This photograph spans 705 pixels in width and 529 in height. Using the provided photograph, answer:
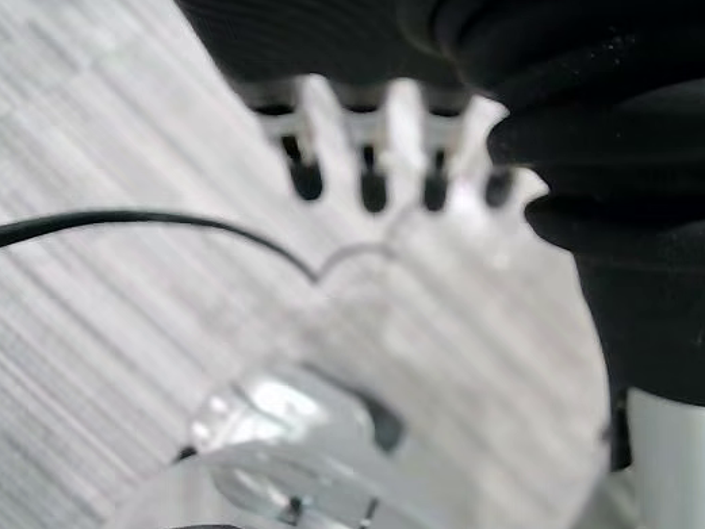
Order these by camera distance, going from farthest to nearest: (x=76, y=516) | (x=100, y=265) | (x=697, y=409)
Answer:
(x=100, y=265) > (x=76, y=516) > (x=697, y=409)

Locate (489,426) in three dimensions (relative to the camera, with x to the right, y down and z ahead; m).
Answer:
(0.213, 0.252, 0.604)

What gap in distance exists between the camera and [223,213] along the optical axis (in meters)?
0.596

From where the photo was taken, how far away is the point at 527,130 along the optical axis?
0.197 ft

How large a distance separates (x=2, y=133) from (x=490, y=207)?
69.6cm

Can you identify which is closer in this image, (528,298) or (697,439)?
(697,439)

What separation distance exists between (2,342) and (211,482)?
0.519 metres

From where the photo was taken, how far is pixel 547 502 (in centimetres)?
59.1

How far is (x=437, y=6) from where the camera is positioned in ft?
0.207

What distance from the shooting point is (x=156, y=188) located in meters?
0.587

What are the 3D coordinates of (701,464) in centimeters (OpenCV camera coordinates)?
(5.4, 3.1, 5.7)

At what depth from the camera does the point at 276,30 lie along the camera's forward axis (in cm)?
8.0

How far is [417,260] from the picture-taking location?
2.135 feet

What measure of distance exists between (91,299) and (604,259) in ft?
1.992

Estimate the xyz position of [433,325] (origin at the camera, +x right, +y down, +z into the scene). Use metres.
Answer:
(0.130, 0.096, 0.629)

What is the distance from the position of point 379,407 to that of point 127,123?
20.90 inches

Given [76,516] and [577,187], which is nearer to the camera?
[577,187]

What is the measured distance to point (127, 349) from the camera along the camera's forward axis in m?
0.536

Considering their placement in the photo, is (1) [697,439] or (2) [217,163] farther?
(2) [217,163]

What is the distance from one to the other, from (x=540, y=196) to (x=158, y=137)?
642 millimetres

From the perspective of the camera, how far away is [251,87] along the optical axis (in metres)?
0.104

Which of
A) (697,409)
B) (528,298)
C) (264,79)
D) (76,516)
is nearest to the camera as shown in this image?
(697,409)

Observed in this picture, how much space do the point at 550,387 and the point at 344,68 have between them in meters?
0.685
